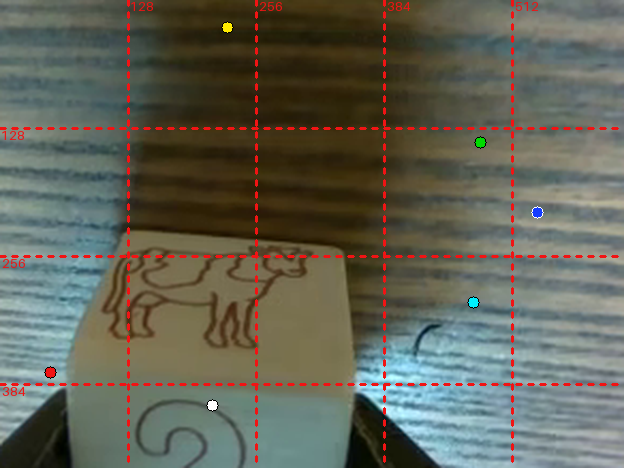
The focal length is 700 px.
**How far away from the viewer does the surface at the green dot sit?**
~92 millimetres

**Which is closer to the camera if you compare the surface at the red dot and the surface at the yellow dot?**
the surface at the yellow dot

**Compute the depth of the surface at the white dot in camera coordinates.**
~73 millimetres

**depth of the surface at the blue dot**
~96 millimetres

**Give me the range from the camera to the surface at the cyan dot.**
~103 millimetres

